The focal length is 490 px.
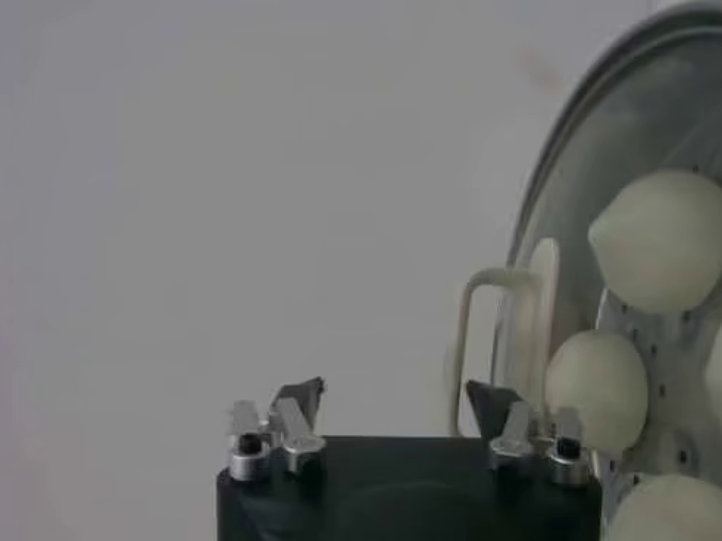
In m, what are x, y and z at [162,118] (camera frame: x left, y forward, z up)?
(0.216, 0.531, 0.165)

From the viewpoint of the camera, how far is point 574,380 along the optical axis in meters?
0.287

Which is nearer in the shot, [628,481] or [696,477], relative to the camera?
[696,477]

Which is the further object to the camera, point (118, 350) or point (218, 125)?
point (218, 125)

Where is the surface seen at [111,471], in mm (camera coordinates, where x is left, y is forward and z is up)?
(233, 454, -187)

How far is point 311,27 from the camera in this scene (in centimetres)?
56.7

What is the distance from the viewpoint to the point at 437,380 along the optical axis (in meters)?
0.505

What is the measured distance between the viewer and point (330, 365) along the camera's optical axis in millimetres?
496

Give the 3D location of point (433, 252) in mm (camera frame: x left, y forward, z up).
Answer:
(-79, 526, 20)

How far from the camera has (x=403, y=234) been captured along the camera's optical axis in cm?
52.7

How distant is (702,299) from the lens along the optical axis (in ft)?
0.808

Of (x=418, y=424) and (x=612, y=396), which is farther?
(x=418, y=424)

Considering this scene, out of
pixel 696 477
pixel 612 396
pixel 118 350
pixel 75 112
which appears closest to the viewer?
pixel 696 477

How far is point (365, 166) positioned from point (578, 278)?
28.0 cm

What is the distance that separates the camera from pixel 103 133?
1.718 ft

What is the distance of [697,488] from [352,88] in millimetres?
487

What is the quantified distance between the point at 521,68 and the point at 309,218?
308 millimetres

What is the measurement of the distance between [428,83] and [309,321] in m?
0.305

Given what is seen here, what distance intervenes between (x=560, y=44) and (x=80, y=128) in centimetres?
55.5

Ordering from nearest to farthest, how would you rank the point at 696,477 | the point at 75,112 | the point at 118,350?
1. the point at 696,477
2. the point at 118,350
3. the point at 75,112

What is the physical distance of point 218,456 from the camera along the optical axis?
1.536 ft

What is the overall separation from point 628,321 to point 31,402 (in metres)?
0.517

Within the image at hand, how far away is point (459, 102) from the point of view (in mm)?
555
